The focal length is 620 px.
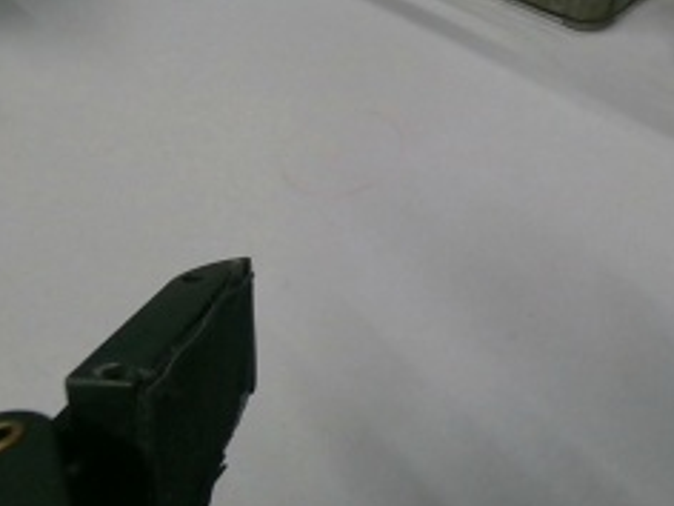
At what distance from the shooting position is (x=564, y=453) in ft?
0.405

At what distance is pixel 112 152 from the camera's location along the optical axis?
0.727ft

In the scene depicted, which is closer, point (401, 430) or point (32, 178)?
point (401, 430)

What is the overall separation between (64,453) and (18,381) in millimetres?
116

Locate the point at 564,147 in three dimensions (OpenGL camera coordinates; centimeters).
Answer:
(6.7, 3.1, -17.6)

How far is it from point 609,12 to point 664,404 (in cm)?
14.2

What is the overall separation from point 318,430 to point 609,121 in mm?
123

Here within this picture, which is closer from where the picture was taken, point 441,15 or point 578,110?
point 578,110

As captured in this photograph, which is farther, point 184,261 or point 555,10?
point 555,10

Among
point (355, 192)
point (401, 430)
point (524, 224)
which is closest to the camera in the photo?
point (401, 430)

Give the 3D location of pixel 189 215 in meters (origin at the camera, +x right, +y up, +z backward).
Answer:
(-0.043, 0.011, -0.193)

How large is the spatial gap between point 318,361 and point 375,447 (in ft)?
0.087

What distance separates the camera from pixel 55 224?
0.204m

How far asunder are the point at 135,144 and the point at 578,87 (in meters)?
0.150

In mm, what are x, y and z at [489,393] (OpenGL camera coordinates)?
(34, -31, -135)

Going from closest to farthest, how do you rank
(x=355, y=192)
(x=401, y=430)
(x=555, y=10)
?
(x=401, y=430) → (x=355, y=192) → (x=555, y=10)

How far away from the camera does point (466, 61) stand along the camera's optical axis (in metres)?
0.212

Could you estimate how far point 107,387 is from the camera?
65 millimetres

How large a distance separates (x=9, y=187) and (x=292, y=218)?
4.11 inches

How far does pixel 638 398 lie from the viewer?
126 mm

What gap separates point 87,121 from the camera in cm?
23.6

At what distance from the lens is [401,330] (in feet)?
0.495

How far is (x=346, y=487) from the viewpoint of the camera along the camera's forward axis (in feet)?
0.427
